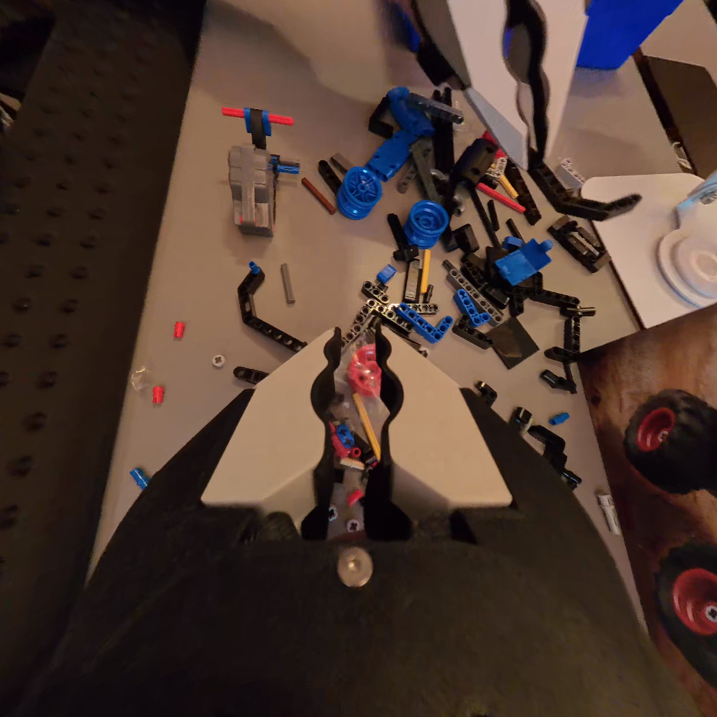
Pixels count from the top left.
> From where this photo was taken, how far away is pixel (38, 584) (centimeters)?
13.7 centimeters.
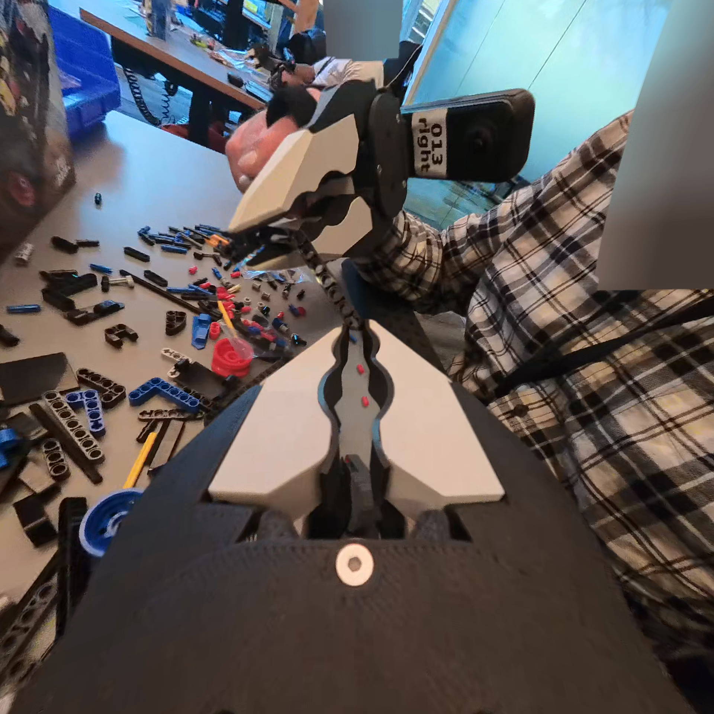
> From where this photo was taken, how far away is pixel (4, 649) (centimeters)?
11.6 centimeters.
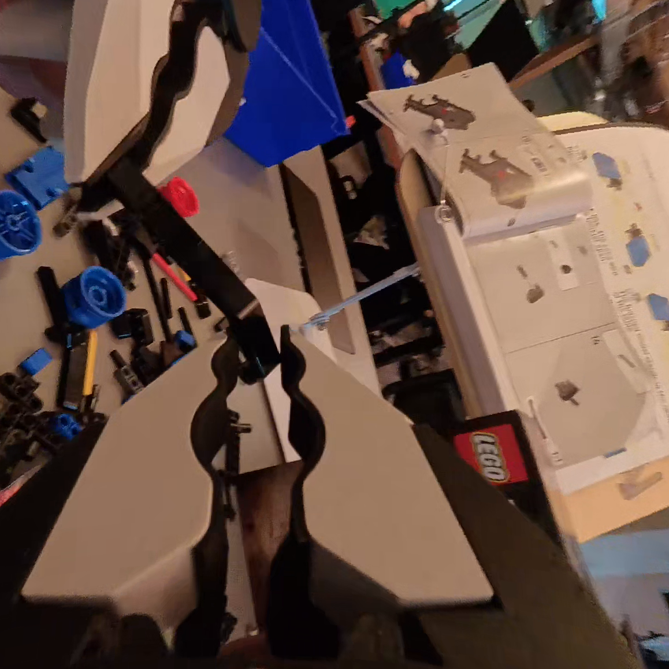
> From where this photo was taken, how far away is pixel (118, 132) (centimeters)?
11.7 centimeters.
